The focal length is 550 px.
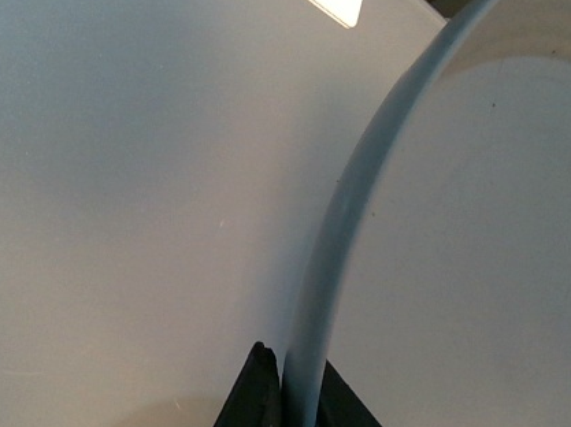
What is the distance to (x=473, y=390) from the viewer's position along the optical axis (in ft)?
0.47

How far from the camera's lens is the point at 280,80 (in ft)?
1.50

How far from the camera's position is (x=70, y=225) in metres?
0.34

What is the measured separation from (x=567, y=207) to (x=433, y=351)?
63mm

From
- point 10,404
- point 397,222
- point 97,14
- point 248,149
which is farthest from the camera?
point 248,149

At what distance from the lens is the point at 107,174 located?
35.4 cm

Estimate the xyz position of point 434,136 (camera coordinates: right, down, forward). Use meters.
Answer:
(0.033, -0.017, 0.128)

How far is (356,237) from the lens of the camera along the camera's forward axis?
85 millimetres

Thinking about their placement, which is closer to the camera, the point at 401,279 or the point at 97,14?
the point at 401,279

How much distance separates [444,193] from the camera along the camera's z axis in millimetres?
132

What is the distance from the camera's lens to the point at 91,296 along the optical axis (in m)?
0.34

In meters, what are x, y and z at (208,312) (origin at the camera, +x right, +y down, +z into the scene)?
(-0.056, 0.072, 0.390)

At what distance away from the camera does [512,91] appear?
0.468 ft

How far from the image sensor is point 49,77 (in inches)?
13.29

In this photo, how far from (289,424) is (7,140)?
0.30 m

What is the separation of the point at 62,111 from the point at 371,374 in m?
0.29

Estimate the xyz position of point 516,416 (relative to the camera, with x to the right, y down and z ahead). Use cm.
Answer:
(6.5, 5.8, 15.8)

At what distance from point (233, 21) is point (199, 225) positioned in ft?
0.54

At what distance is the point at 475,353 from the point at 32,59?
30.9 cm

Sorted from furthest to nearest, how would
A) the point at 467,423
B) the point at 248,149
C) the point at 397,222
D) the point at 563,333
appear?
the point at 248,149
the point at 563,333
the point at 467,423
the point at 397,222

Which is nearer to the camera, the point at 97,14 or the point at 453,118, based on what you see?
the point at 453,118

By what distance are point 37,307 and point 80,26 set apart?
185 mm

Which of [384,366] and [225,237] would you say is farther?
[225,237]
